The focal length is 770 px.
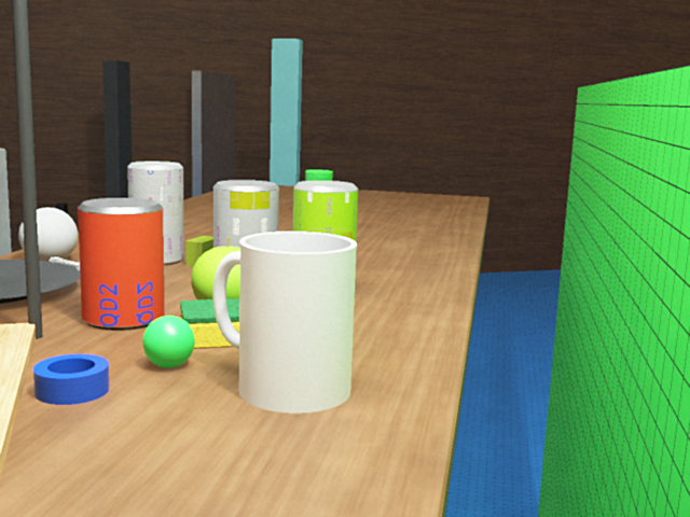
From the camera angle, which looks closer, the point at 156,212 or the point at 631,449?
the point at 156,212

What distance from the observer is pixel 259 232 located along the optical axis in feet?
2.815

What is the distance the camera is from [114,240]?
2.184 feet

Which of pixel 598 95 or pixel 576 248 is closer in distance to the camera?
pixel 598 95

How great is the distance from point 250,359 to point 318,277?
0.252 ft

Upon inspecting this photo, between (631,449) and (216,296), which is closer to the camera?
(216,296)

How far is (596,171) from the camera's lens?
124.1cm

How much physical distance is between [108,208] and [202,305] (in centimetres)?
11.6

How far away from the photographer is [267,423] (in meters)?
0.504

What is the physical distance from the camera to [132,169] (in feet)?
3.031

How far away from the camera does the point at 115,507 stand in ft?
1.301

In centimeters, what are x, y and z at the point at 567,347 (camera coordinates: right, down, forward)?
(42.7, 17.1, 148.0)

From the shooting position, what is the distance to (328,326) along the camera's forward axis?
0.518 meters

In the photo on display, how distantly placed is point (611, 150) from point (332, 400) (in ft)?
2.373

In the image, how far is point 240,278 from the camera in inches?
20.92

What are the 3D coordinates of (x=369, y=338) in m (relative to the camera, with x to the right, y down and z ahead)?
(0.022, 0.072, 0.689)

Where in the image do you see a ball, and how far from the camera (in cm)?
[53, 234], 90.6 cm

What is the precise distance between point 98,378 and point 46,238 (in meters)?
0.425

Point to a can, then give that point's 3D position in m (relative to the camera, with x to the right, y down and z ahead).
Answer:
[121, 263], at (-0.194, 0.004, 0.671)
